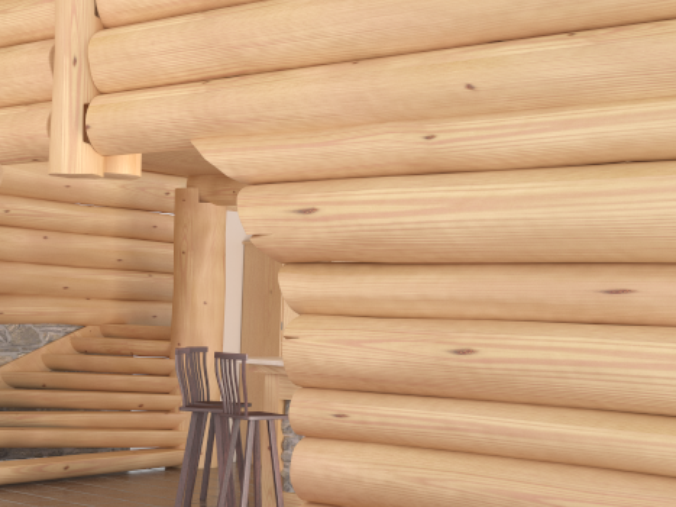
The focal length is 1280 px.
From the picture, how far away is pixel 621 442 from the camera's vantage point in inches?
256

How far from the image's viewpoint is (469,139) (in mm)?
7237

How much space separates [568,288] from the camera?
6843 millimetres

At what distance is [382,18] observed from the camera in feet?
25.1

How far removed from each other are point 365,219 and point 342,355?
822mm

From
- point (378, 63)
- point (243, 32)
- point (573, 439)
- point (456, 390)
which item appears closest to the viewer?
point (573, 439)

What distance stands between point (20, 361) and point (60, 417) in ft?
3.51

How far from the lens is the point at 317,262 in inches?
320

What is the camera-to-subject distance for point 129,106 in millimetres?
9043

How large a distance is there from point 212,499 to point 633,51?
236 inches

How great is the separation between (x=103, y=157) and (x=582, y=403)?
4409 millimetres

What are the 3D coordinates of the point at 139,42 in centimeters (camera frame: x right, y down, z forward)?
(-139, -147, 900)

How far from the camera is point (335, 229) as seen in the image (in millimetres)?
7714

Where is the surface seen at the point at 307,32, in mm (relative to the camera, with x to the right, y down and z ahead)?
(-191, -1365, 8031)

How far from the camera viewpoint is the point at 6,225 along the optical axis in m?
13.1

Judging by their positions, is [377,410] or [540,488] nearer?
[540,488]

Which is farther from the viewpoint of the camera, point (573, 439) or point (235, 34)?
point (235, 34)

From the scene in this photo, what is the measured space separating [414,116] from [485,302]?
3.91 feet

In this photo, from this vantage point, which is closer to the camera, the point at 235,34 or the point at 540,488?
the point at 540,488

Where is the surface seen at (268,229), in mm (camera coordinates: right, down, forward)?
(-436, -149, 8049)

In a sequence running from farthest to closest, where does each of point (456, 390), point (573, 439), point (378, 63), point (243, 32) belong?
point (243, 32) > point (378, 63) > point (456, 390) > point (573, 439)

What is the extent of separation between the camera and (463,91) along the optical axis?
725 centimetres

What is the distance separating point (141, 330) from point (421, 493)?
708cm
